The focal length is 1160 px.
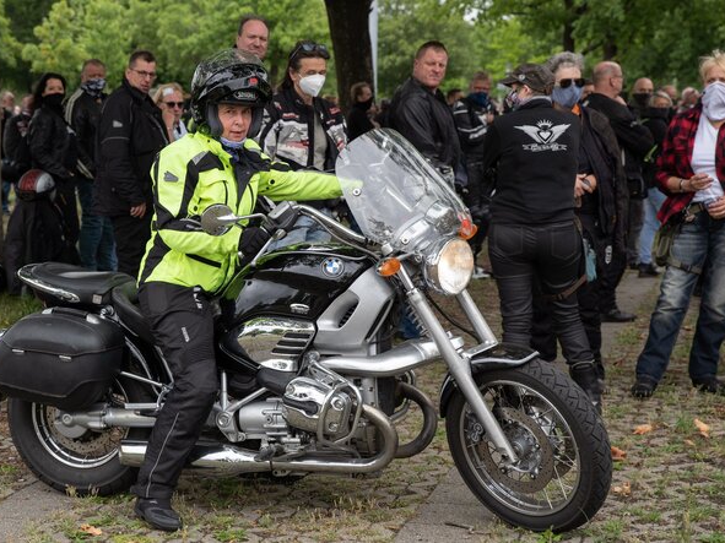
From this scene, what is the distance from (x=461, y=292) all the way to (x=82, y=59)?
48399 mm

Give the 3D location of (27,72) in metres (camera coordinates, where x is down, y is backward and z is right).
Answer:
(-9.38, -54.48, -15.81)

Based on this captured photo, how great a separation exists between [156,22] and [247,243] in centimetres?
5403

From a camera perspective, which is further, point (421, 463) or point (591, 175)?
point (591, 175)

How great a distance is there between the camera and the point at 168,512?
493 centimetres

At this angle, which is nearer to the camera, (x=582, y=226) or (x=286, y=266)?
(x=286, y=266)

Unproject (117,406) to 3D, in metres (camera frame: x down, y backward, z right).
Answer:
(0.62, -5.29, -1.12)

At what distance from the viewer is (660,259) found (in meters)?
7.49

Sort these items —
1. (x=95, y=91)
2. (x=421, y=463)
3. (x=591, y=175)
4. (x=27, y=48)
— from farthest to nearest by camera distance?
(x=27, y=48) > (x=95, y=91) > (x=591, y=175) > (x=421, y=463)

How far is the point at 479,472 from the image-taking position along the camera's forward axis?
495cm

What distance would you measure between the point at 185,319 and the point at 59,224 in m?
6.06

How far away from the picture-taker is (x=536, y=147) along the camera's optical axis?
6.12 meters

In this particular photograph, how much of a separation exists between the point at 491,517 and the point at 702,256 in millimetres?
3032

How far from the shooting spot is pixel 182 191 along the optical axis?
4829 mm

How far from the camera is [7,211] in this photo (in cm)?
1991

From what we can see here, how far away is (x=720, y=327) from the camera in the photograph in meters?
7.45

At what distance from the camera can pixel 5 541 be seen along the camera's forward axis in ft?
15.8

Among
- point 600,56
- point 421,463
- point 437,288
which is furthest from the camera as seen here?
point 600,56

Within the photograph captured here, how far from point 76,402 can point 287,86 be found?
10.5 ft

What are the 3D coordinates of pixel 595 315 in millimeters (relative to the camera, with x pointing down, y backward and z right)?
(285, -7491, 1506)

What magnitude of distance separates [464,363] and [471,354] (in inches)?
3.0

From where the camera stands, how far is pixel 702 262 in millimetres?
7353
